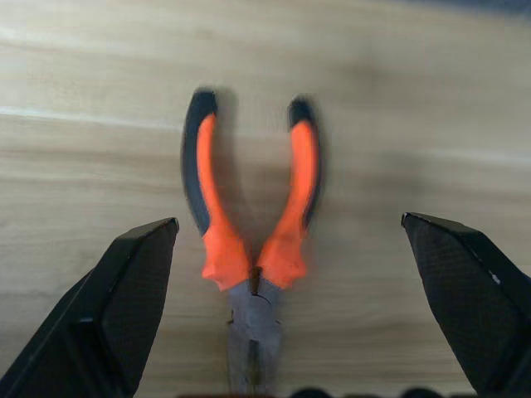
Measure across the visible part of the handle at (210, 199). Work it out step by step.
Real span ≈ 8.9 cm
Edge pixels: (190, 100), (229, 288)
Span in the image = √((229 − 190)² + (288 − 100)²) = 192 px
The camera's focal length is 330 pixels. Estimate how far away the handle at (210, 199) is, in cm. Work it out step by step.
Distance = focal length × real span / span in the image = 330 × 8.9 / 192 = 15.3 cm
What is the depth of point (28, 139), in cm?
15.0
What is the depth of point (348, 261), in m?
0.165
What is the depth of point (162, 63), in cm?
16.9
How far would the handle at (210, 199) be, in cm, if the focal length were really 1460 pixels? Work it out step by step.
Distance = focal length × real span / span in the image = 1460 × 8.9 / 192 = 67.7 cm
